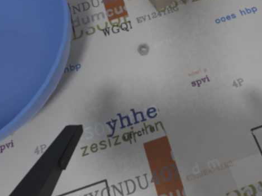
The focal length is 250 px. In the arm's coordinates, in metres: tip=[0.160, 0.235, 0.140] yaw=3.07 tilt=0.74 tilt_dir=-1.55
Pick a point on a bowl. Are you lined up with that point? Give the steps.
Bowl: at (7, 42)
Where the gripper would land, going straight down: (178, 139)
Offset right in the picture ≈ -0.169 m
Offset up in the picture ≈ 0.096 m
Picture right, in the arm's axes = (cos(yaw), sin(yaw)) = (cos(3.07), sin(3.07)) = (-0.997, 0.072)
Picture up, in the arm's axes = (-sin(yaw), cos(yaw)) = (-0.072, -0.997)
Move = offset right × picture right + offset up × picture up = -0.169 × (-0.997, 0.072) + 0.096 × (-0.072, -0.997) = (0.162, -0.108) m
Target = tip + move = (0.160, 0.235) + (0.162, -0.108) = (0.322, 0.127) m
Length of the move = √(0.162² + (-0.108)²) = 0.195 m
Lined up (within 0.02 m)? 0.195 ≥ 0.02, so no
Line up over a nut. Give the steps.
Nut: at (142, 47)
Where the gripper would land, going straight down: (178, 139)
Offset right in the picture ≈ -0.031 m
Offset up in the picture ≈ 0.085 m
Picture right, in the arm's axes = (cos(yaw), sin(yaw)) = (cos(3.07), sin(3.07)) = (-0.997, 0.072)
Picture up, in the arm's axes = (-sin(yaw), cos(yaw)) = (-0.072, -0.997)
Move = offset right × picture right + offset up × picture up = -0.031 × (-0.997, 0.072) + 0.085 × (-0.072, -0.997) = (0.025, -0.087) m
Target = tip + move = (0.160, 0.235) + (0.025, -0.087) = (0.185, 0.148) m
Length of the move = √(0.025² + (-0.087)²) = 0.091 m
Lined up before the move (within 0.02 m)? 0.091 ≥ 0.02, so no
